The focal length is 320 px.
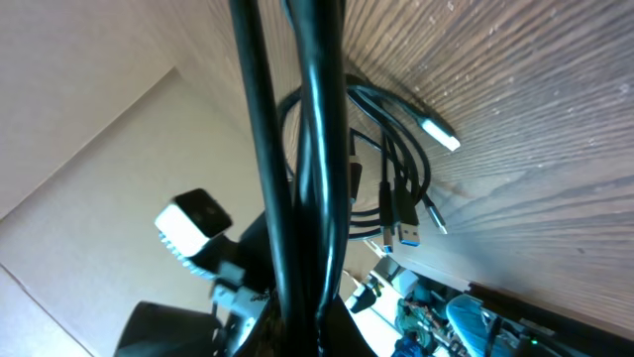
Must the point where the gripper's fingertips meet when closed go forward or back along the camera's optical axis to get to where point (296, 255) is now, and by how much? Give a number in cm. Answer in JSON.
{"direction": "back", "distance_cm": 2.6}

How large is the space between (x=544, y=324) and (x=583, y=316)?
0.178 ft

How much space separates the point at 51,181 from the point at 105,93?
329 mm

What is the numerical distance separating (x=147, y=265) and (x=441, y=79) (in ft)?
2.935

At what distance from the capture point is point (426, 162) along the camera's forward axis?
0.257 meters

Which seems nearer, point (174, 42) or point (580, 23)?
point (580, 23)

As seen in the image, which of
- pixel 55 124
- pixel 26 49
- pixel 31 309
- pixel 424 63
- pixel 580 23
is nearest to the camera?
pixel 580 23

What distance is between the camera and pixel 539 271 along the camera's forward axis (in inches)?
11.27

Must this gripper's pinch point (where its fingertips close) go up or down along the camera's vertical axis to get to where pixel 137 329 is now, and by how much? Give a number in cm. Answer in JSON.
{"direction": "down", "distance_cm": 7.4}

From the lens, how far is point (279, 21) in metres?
0.248

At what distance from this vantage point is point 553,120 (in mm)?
146

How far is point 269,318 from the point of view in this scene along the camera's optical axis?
0.222ft

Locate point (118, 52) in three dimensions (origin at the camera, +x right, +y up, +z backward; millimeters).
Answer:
(-399, 254, -647)

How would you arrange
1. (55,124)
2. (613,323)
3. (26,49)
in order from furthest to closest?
(55,124)
(26,49)
(613,323)

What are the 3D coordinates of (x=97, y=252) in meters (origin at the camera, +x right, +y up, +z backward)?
(-0.573, -0.200, -0.841)

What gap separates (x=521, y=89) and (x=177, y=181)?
0.873m

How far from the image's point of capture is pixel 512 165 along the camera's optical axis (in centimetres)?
19.2

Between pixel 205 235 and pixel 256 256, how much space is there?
40 mm

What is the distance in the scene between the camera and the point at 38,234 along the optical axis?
2.721ft

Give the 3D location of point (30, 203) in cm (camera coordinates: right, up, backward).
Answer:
(-74.4, -7.1, -83.2)

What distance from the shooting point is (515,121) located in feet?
0.532

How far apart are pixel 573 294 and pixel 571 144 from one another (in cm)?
20.3

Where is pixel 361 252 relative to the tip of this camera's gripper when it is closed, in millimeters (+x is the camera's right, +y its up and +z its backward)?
(135, -184, -838)

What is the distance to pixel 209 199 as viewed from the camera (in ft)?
0.858

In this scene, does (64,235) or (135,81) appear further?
(64,235)

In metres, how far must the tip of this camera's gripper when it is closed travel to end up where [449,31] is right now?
0.129

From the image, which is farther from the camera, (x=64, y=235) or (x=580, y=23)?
(x=64, y=235)
